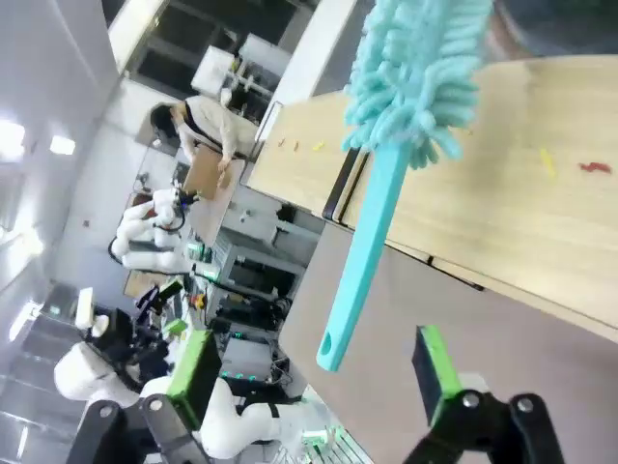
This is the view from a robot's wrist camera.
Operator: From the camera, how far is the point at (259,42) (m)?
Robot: 4.36
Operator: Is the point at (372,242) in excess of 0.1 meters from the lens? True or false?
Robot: true
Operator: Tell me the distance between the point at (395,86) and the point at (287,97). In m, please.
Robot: 1.82
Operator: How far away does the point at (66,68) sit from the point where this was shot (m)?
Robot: 2.50
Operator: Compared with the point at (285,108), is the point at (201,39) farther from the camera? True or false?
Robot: true
